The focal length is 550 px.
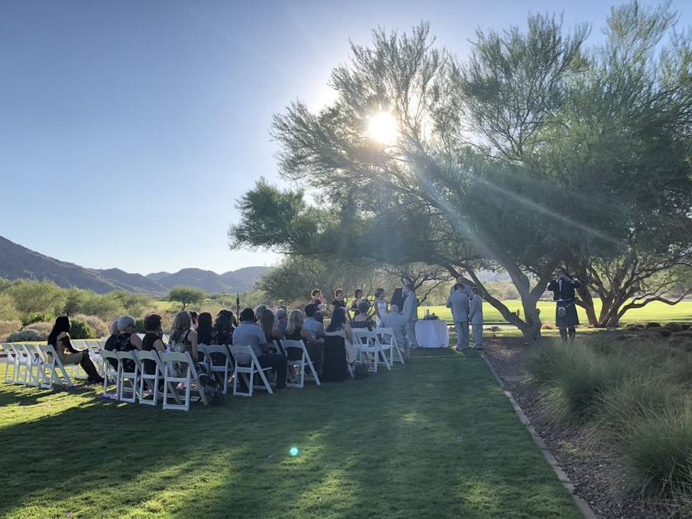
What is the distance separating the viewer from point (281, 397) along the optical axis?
7.69m

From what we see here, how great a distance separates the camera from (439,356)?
12.5 m

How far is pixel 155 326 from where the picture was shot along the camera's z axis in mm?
7413

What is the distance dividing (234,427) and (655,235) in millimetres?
10571

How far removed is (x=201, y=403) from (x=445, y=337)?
336 inches

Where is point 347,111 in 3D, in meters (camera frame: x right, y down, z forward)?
(0.04, -4.02, 14.82)

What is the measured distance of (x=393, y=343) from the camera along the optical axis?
1194cm

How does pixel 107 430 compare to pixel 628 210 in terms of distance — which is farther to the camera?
pixel 628 210

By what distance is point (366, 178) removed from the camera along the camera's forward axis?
15.5m

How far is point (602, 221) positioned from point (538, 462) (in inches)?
334

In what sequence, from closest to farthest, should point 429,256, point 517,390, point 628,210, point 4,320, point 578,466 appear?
point 578,466, point 517,390, point 628,210, point 429,256, point 4,320

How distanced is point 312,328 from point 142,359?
9.01 feet

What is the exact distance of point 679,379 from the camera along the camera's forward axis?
6328 millimetres

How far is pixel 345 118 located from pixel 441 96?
287cm

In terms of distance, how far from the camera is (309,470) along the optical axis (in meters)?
4.37

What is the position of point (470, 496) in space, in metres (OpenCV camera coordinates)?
(0.85, 1.61, 3.72)

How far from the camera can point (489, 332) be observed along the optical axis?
2222 centimetres

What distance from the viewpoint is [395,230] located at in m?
15.0

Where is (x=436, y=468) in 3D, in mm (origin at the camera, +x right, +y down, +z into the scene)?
(721, 1658, 4342)

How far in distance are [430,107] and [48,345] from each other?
36.4ft

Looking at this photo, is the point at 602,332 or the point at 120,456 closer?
the point at 120,456

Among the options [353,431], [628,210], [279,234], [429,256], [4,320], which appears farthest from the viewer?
[4,320]
